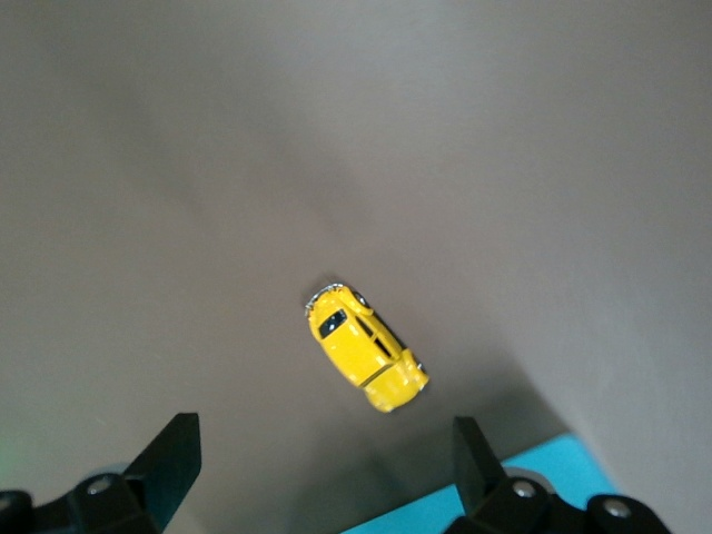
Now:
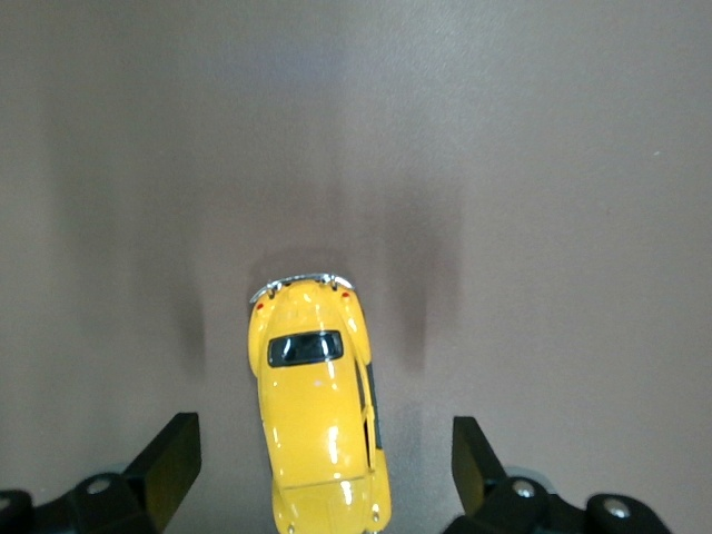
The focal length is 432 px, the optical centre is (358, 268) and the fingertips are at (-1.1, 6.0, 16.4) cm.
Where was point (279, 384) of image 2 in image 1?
[332, 344]
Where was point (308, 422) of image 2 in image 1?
[353, 353]
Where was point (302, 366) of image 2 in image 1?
[335, 332]
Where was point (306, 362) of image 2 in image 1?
[336, 329]
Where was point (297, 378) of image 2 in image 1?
[337, 338]
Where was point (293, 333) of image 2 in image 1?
[325, 320]
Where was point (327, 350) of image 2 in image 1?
[341, 319]
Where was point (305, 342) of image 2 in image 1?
[331, 321]
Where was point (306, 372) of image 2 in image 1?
[338, 333]
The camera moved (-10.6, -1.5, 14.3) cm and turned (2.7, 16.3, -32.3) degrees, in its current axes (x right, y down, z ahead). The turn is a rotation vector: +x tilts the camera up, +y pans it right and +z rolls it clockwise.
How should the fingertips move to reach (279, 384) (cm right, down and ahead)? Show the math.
Match in image 1: (332, 344)
Lens distortion: small
Corrected for the turn = (332, 344) rotated by (-2.7, -16.3, 32.3) degrees = (162, 307)
Disparity in x = 162 - 279 = -117 px
Pixels from centre = 162 - 358 = -196 px
Depth = (focal length × move right - pixels from centre × move ahead) / disparity = (432 × (-10.6) - (-196) × 14.3) / (-117) = (-4579.2 - (-2802.8)) / (-117) = -1776.4 / (-117) = 15.2 cm
Right of the camera = (x - centre x) × depth / focal length = (279 - 358) × 15.2 / 432 = -2.8 cm
Down from the camera = (y - centre y) × depth / focal length = (384 - 268) × 15.2 / 432 = 4.1 cm
Offset = (right, down, depth) - fingertips = (-2.8, 4.1, 15.2) - (-1.1, 6.0, 16.4) = (-1.7, -1.9, -1.2) cm
Between the fingers? no
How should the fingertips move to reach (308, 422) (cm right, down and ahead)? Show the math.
Match in image 1: (353, 353)
Lens distortion: small
Corrected for the turn = (353, 353) rotated by (-2.7, -16.3, 32.3) degrees = (177, 327)
Disparity in x = 177 - 308 = -131 px
Pixels from centre = 177 - 358 = -181 px
Depth = (focal length × move right - pixels from centre × move ahead) / disparity = (432 × (-10.6) - (-181) × 14.3) / (-131) = (-4579.2 - (-2588.3)) / (-131) = -1990.9 / (-131) = 15.2 cm
Right of the camera = (x - centre x) × depth / focal length = (308 - 358) × 15.2 / 432 = -1.8 cm
Down from the camera = (y - centre y) × depth / focal length = (422 - 268) × 15.2 / 432 = 5.4 cm
Offset = (right, down, depth) - fingertips = (-1.8, 5.4, 15.2) - (-1.1, 6.0, 16.4) = (-0.7, -0.6, -1.2) cm
Between the fingers? yes
